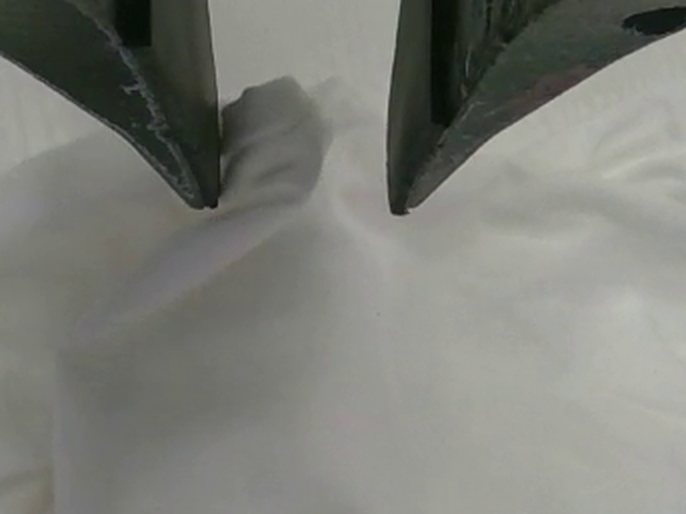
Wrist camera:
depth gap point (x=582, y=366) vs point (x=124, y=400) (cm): 5.9
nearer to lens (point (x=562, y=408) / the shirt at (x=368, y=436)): shirt at (x=368, y=436)
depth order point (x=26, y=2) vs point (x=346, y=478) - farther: point (x=346, y=478)
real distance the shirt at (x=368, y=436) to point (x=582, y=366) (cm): 7.1
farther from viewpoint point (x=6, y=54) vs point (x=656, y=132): point (x=656, y=132)
